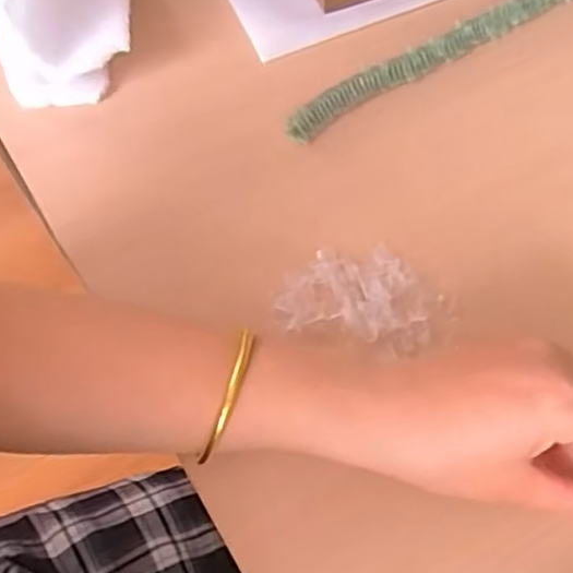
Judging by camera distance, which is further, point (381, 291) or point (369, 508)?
point (381, 291)

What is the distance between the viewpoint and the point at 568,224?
41.7 cm

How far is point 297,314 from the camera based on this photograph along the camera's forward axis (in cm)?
39.4

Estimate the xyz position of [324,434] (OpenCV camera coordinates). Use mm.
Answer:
(17, 64, 309)

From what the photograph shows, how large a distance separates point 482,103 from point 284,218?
14.7 centimetres

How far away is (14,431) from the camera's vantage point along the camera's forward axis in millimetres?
339

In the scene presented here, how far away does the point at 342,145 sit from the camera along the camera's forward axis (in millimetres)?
457

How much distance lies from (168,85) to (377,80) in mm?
133

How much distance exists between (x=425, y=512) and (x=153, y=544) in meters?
0.233

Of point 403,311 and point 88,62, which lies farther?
point 88,62

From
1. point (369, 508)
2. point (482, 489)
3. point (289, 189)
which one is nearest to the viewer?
point (482, 489)

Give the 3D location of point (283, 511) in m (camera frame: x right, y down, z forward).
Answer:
(-0.001, 0.111, 0.356)

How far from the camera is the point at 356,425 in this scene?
0.306 meters

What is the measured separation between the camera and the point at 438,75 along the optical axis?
1.562ft

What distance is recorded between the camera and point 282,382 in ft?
1.024

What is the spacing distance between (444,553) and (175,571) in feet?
0.764

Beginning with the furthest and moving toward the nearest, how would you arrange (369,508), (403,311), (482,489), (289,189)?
(289,189) > (403,311) > (369,508) > (482,489)

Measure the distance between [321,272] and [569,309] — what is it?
0.453ft

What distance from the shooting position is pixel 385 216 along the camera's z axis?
0.427 m

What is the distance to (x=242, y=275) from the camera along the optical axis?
416 mm

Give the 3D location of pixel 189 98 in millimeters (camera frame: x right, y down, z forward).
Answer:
(-59, -117, 487)

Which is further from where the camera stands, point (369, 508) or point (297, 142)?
point (297, 142)

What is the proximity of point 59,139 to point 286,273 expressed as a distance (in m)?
0.174
